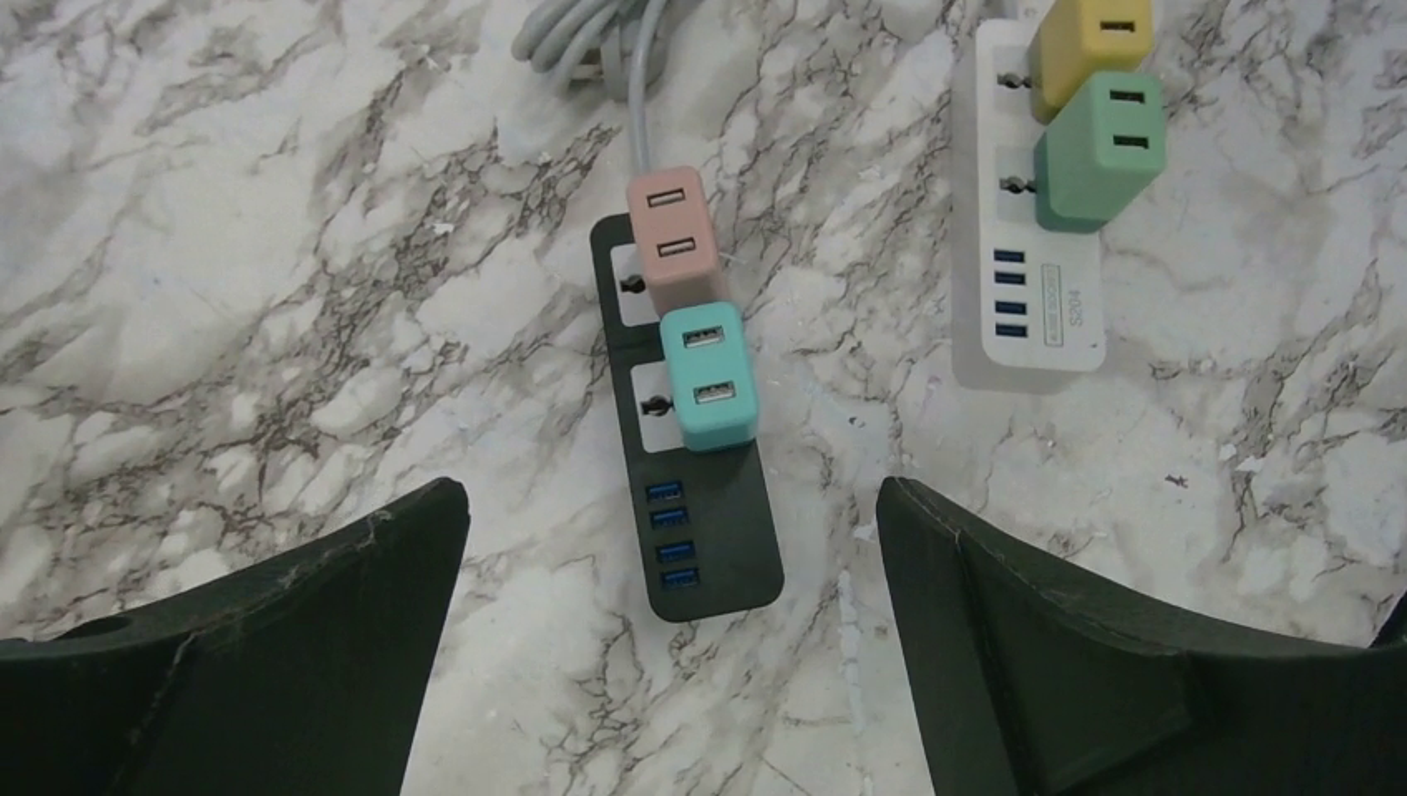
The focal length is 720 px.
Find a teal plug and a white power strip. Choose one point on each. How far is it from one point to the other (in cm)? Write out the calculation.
Teal plug: at (701, 330), depth ~ 22.4 cm
White power strip: at (1027, 307), depth ~ 27.8 cm
Offset in the image plane ~ 12.7 cm
Depth offset = 27.8 - 22.4 = 5.4 cm
Distance = sqrt(offset in the image plane**2 + depth offset**2) = sqrt(12.7**2 + 5.4**2) = 13.8 cm
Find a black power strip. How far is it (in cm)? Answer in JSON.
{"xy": [710, 556], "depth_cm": 25.4}
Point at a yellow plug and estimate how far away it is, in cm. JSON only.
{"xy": [1092, 40], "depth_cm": 25.4}
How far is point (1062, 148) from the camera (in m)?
0.266
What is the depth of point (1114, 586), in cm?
9.2
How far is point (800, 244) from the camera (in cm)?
31.6
